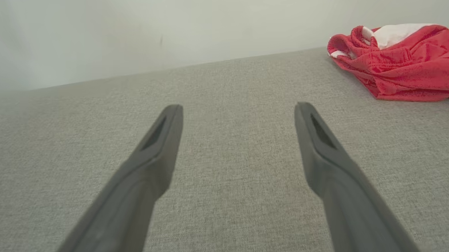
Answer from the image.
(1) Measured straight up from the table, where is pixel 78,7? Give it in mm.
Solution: around 57 mm
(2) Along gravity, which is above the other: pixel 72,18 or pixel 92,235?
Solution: pixel 92,235
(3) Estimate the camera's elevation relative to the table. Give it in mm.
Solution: around 166 mm
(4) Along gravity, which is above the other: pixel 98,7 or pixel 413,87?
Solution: pixel 98,7
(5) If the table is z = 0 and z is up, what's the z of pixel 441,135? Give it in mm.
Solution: around 0 mm
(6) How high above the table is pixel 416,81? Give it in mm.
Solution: around 24 mm
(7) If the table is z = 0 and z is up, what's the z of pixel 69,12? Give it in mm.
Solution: around 49 mm
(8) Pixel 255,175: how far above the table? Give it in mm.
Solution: around 0 mm
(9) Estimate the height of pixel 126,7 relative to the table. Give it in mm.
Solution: around 45 mm
